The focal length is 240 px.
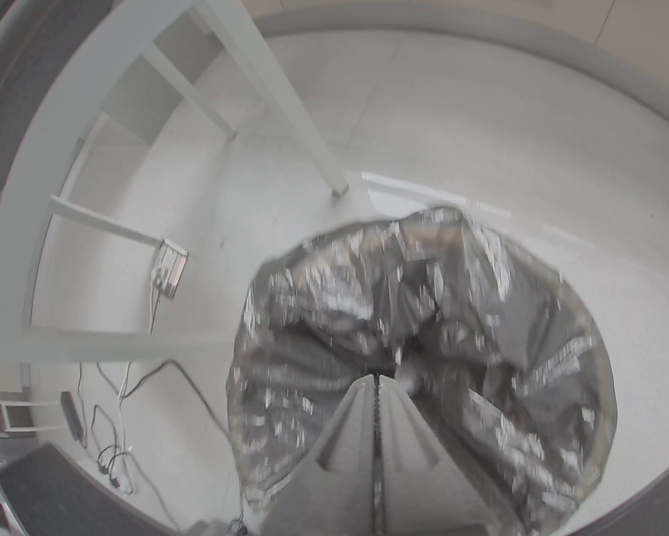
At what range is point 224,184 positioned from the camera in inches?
20.58

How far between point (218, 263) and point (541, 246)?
1.959 ft

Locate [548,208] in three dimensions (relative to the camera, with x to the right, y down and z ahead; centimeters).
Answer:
(35.7, -9.7, 29.3)

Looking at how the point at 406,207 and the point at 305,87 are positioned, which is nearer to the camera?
the point at 406,207

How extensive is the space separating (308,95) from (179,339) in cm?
63.6

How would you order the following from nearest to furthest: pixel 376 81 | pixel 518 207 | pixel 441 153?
1. pixel 518 207
2. pixel 441 153
3. pixel 376 81

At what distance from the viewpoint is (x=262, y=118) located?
0.538 metres

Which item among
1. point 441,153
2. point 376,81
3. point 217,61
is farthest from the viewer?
point 217,61

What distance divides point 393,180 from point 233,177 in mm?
366

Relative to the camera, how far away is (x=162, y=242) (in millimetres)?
550

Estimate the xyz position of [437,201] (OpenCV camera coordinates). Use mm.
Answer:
(174, -114, 371)

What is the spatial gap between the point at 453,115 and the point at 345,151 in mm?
234

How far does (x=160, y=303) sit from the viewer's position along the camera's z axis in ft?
1.691

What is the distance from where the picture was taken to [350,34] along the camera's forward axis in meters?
0.531

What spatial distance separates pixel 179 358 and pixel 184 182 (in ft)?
1.452

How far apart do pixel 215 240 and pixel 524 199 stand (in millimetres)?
605

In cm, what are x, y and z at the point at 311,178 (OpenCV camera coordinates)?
(-4.8, -17.1, 44.7)

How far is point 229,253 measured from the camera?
47.1cm

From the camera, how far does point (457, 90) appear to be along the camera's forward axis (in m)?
0.387

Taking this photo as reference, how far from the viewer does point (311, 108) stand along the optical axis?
1.619 ft

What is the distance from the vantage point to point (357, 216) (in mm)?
401

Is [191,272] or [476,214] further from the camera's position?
[191,272]
